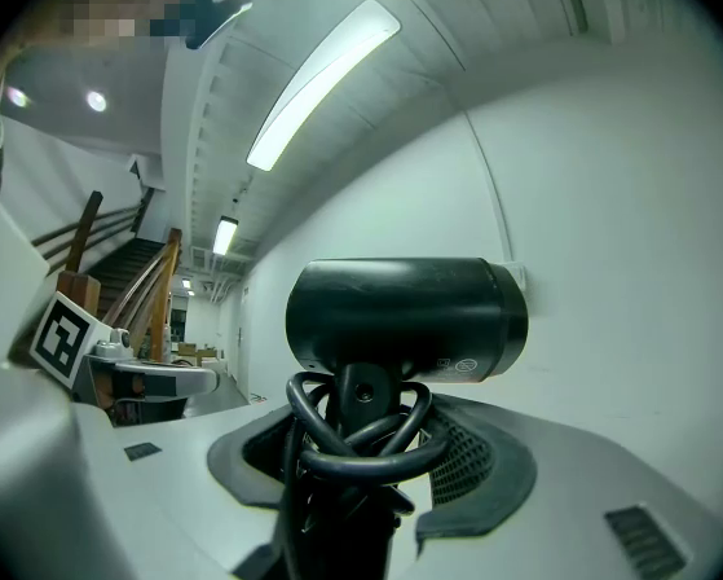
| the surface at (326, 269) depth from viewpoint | 0.10 meters |
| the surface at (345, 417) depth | 0.08 meters |
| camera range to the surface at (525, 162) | 0.47 meters |
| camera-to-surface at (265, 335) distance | 2.09 meters |
